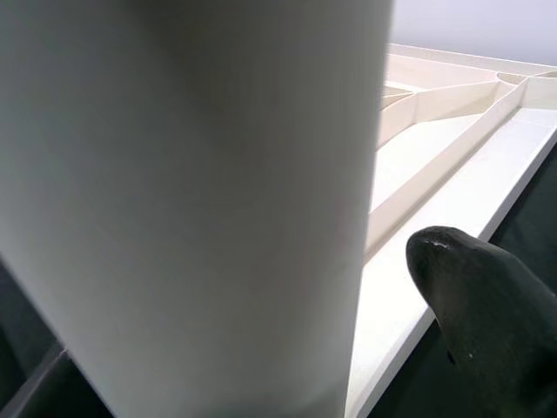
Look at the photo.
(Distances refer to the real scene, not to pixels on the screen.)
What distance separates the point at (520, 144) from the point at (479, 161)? My estimate is 49 millimeters.
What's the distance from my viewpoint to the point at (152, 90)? Somewhere near 39 millimeters.
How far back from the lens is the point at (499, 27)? The point at (499, 27) sits about 385 millimeters away.
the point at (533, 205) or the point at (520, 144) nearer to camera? The point at (533, 205), I think.
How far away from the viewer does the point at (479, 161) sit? I'd estimate 281 millimeters.
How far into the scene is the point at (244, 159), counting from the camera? Estimated at 46 millimeters.
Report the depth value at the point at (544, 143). Approximately 294 millimeters.
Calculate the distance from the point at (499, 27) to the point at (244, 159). The distance is about 460 millimeters.
